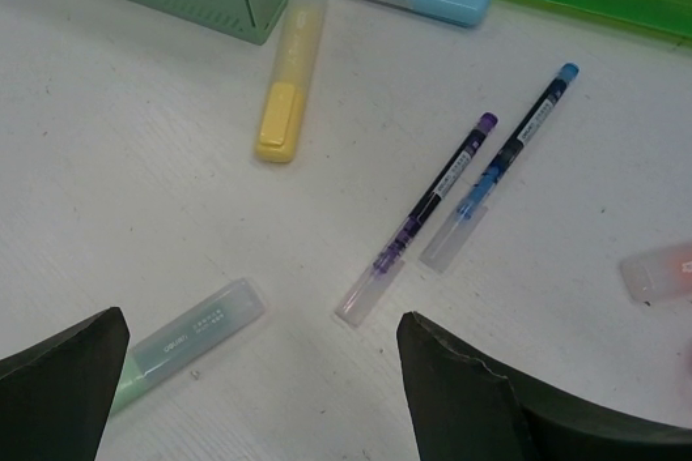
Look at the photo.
Query: If a right-to-left scan line sweeps across the photo, does it pass the gripper after or before the blue pen near x=505, y=161?
Result: After.
Query: Viewed upside down, would the mint-green highlighter near x=186, y=344 look higher in the photo than the blue pen near x=505, y=161?
Result: Yes.
Query: If a crop mistakenly cut the mint-green highlighter near x=186, y=344 out of the photo, which half was removed, left or right?
Result: Left.
Query: With y measured upward from the image's bottom edge, which of the mint-green highlighter near x=186, y=344 or the purple pen near x=421, y=214 comes first when sorting by y descending?
Result: The purple pen.
Query: If I tell someone standing where the camera is to look right of the mint-green highlighter near x=186, y=344 to find the blue pen near x=505, y=161, is that correct advice?
Result: Yes.
Query: Swiping on a touchscreen showing this image from the yellow highlighter near x=289, y=77 straight over to the purple pen near x=421, y=214, would the swipe go left or right?
Result: Right.
